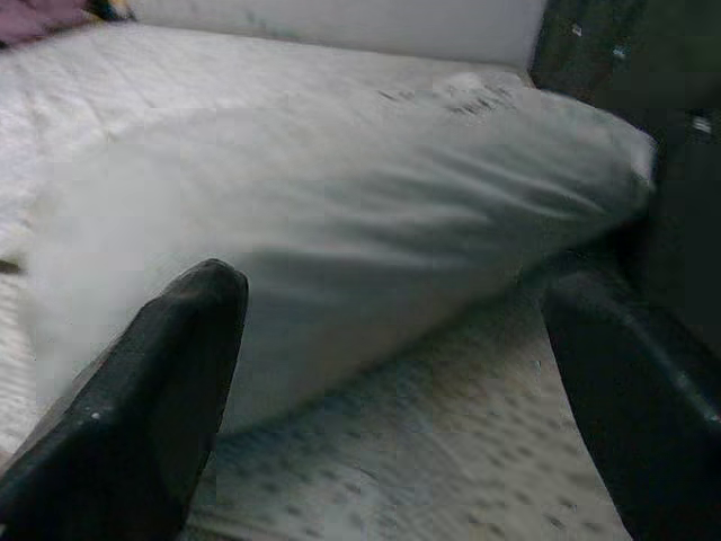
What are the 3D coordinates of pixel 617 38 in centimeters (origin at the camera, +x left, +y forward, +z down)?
(-36.5, 65.2, -32.4)

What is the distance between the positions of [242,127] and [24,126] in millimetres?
595

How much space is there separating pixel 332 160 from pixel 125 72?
0.91 meters

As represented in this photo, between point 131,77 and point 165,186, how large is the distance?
2.801 feet

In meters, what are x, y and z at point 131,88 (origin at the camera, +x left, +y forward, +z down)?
(0.467, 0.927, -0.360)

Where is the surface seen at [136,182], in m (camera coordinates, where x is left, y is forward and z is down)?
(0.157, 0.319, -0.059)

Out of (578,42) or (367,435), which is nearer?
(367,435)

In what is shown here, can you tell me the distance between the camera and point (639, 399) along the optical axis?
2.73 inches

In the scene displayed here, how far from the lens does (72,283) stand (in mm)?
260

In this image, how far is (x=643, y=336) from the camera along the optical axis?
0.229ft

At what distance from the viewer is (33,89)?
88.3cm

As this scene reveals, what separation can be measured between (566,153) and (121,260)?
0.37 m

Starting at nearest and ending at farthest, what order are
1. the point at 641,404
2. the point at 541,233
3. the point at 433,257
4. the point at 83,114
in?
the point at 641,404, the point at 433,257, the point at 541,233, the point at 83,114

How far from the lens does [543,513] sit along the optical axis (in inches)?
11.47

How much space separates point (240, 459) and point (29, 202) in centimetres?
46.0

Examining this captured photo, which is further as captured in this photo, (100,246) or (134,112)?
(134,112)

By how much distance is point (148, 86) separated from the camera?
947 millimetres

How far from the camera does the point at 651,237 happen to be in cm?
46.8

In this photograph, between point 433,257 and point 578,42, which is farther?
point 578,42

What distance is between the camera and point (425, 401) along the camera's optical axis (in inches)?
13.93

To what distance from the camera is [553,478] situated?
1.019 feet

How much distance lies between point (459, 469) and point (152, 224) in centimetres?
25.5

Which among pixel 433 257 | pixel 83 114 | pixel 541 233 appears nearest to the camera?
pixel 433 257
